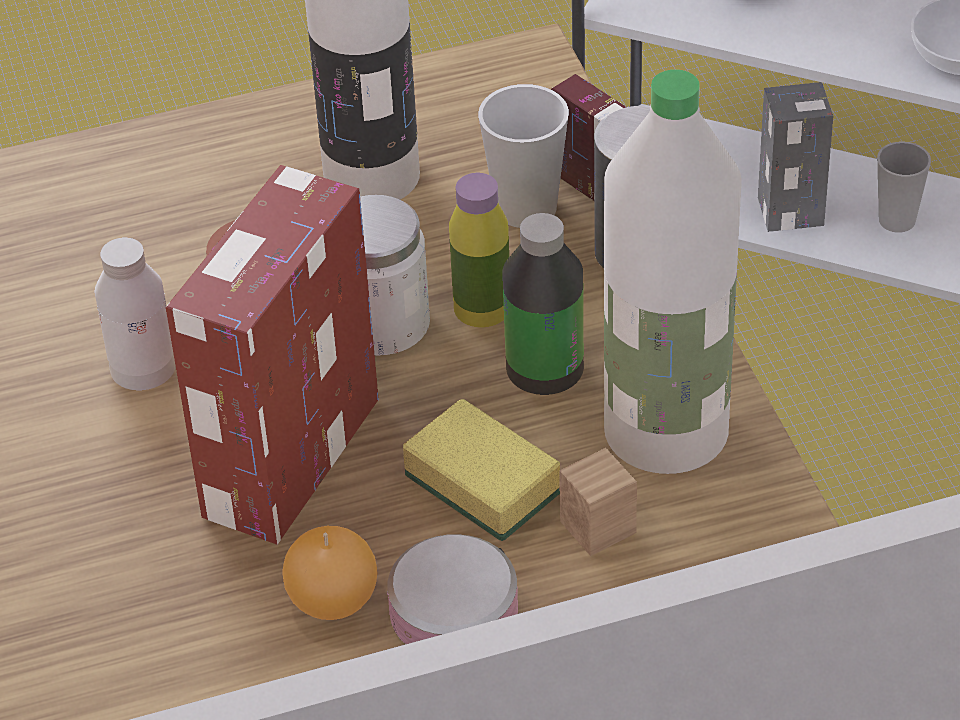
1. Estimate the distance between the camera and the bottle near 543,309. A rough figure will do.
~175 cm
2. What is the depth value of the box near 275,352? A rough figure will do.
~163 cm
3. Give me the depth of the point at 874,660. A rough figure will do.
~131 cm
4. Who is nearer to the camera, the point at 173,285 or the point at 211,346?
the point at 211,346
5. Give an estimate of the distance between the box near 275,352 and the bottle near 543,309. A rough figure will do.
~22 cm
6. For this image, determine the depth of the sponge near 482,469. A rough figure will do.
~172 cm
